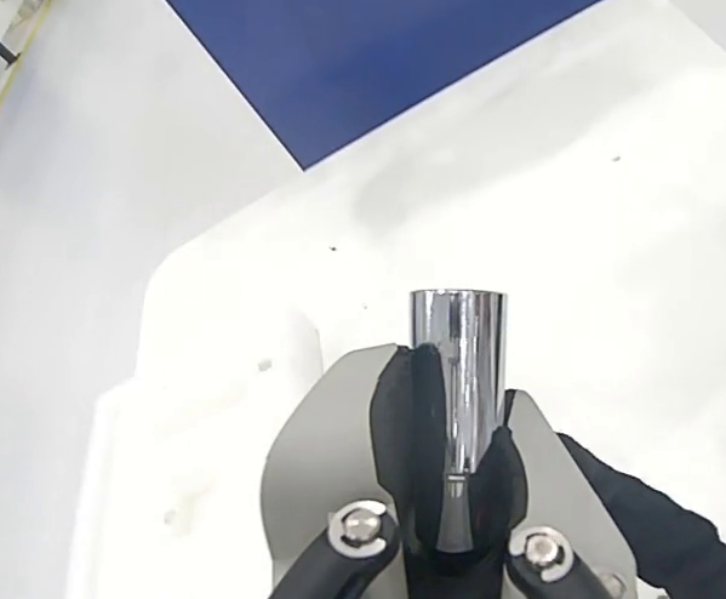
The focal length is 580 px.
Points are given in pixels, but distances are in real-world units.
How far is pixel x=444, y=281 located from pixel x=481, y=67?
Best guess: 31.9 cm.

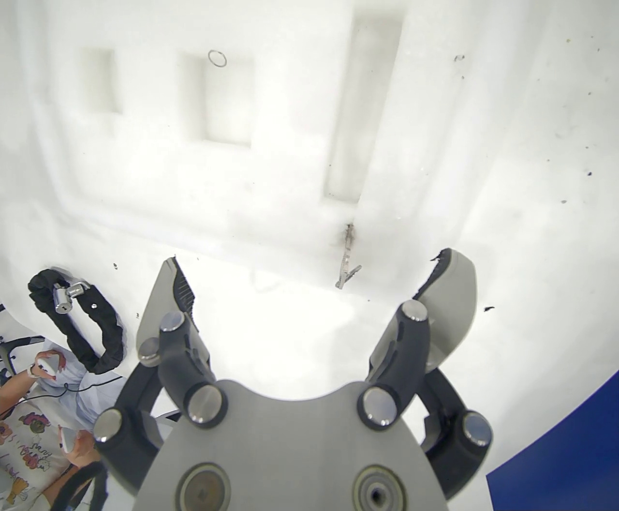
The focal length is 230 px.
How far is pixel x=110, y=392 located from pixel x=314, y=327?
Best guess: 85.9 cm.

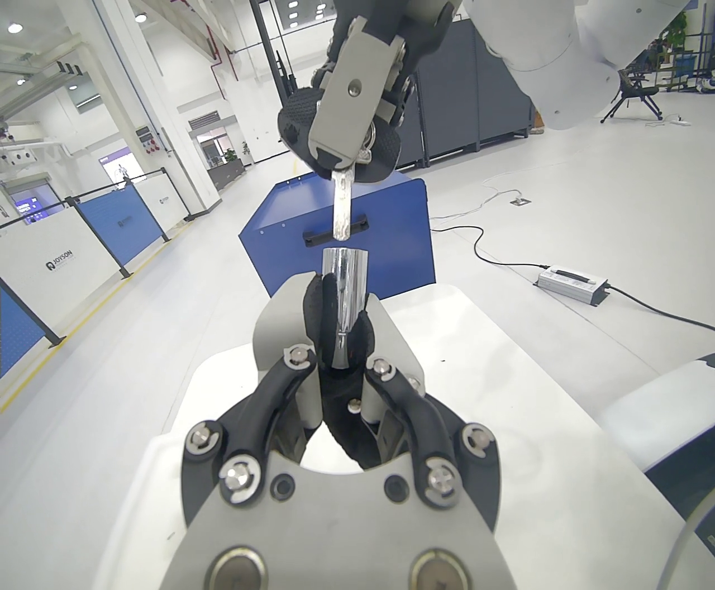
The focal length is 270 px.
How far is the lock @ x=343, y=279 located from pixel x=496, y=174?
Best guess: 356.0 cm.

